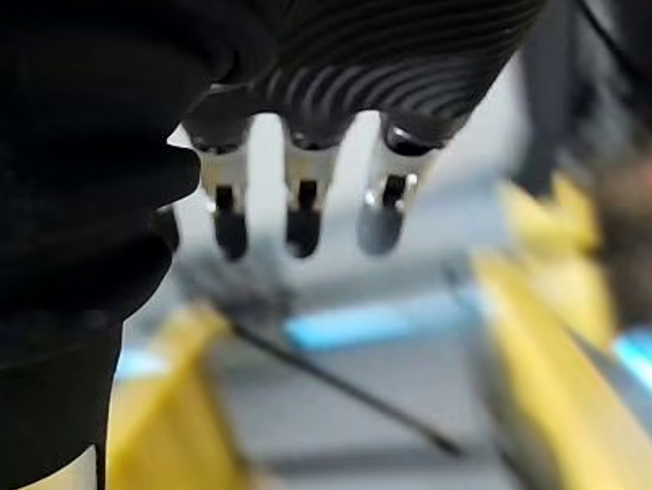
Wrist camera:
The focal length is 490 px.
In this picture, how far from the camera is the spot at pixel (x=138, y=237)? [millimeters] About 63 mm.
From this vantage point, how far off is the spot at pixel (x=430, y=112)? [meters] The spot at pixel (x=430, y=112) sits about 0.101 m away.
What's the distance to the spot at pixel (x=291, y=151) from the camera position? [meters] The depth is 0.131 m.
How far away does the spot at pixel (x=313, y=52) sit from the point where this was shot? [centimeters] It's 7.8 cm away.
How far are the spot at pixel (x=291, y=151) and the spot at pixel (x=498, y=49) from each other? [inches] Around 2.3 in, point to point.
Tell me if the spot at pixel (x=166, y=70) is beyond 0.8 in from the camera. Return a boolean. True
